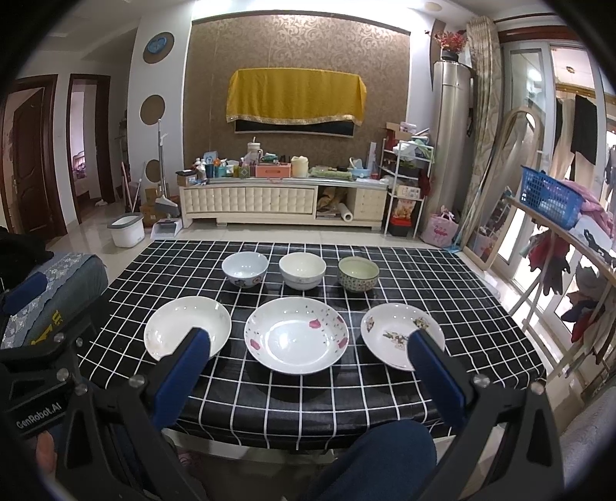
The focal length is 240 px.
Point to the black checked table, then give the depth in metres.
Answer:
[385,397], 0.330 metres

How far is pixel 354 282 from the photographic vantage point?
53.7cm

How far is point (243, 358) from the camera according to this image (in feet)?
1.274

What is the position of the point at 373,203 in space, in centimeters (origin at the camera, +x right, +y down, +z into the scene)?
(55.4, -49.9, 192.6)

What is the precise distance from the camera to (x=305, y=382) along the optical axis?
0.357 m

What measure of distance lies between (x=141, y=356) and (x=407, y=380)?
50.2cm

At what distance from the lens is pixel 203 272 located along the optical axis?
0.608 meters

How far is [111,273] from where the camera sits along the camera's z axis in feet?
4.063

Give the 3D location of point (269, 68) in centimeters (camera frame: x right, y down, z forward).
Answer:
(-33.6, -167.5, 151.3)

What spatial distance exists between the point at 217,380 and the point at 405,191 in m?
1.907

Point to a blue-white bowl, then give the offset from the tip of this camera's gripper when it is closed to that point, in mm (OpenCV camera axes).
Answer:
(245, 269), offset (-164, -17, 464)

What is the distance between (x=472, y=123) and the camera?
1.523 meters

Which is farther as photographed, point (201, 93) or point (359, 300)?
point (201, 93)

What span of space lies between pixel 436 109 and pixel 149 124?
275.3cm

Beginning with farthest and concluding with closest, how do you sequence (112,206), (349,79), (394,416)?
1. (112,206)
2. (349,79)
3. (394,416)

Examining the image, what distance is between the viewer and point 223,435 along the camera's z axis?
0.915ft

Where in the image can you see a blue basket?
[551,197]

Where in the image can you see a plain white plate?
(188, 326)

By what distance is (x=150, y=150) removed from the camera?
5.913 feet

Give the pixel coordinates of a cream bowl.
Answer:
(302, 270)

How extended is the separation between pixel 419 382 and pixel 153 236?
2.085 metres

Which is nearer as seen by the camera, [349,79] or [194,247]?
[194,247]

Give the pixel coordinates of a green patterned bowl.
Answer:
(358, 273)
